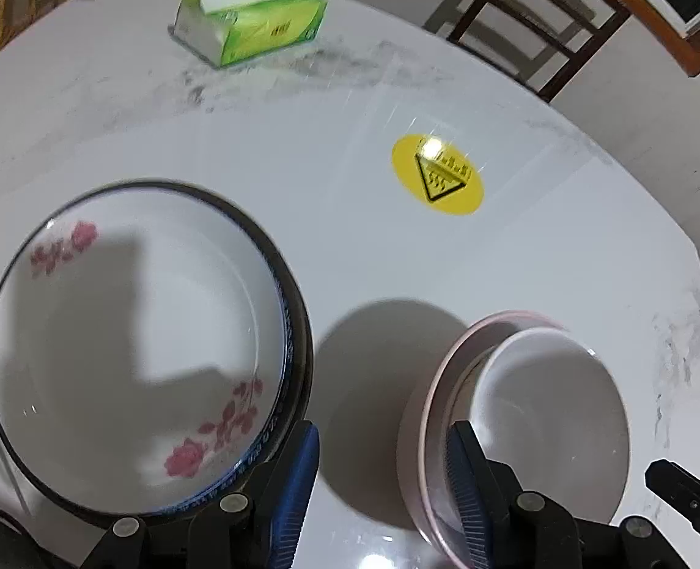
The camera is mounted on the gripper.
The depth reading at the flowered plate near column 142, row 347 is 19.2 cm.
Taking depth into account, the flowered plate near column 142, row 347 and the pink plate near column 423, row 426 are 16.0 cm apart.
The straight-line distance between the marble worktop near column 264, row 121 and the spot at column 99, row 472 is 28.2 cm.
